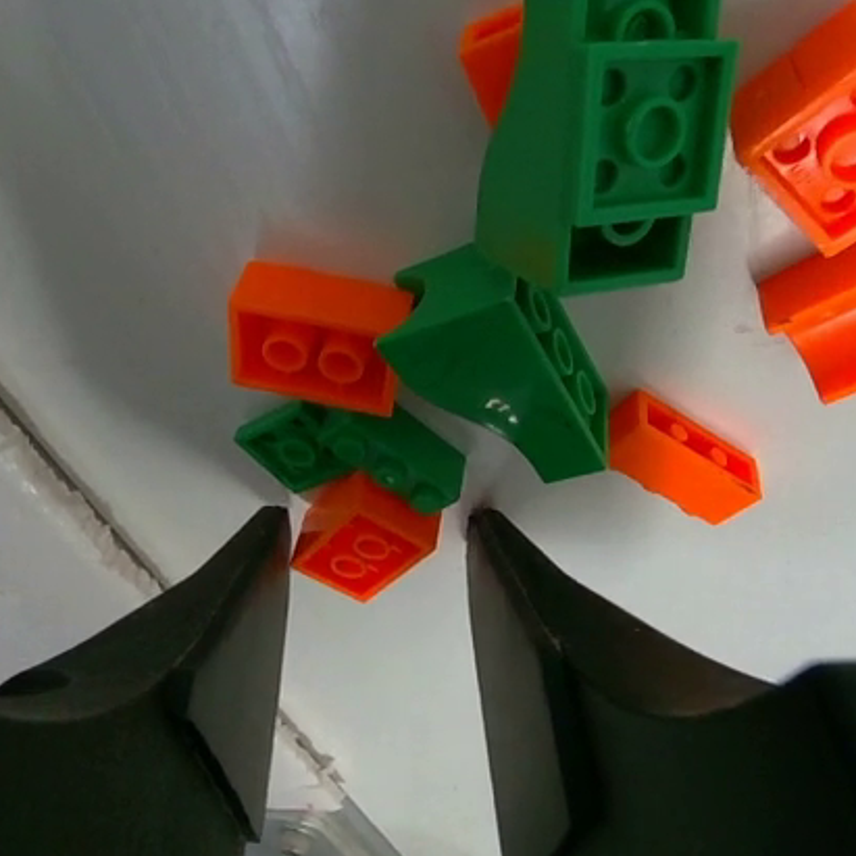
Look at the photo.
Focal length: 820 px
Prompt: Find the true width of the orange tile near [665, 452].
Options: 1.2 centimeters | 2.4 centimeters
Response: 1.2 centimeters

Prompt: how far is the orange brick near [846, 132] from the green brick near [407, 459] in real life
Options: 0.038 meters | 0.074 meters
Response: 0.074 meters

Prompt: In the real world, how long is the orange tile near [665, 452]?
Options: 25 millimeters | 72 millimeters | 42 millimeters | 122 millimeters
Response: 25 millimeters

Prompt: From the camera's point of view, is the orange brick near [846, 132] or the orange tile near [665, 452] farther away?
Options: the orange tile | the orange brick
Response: the orange tile

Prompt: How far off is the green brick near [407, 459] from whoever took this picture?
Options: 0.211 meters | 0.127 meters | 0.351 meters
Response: 0.127 meters

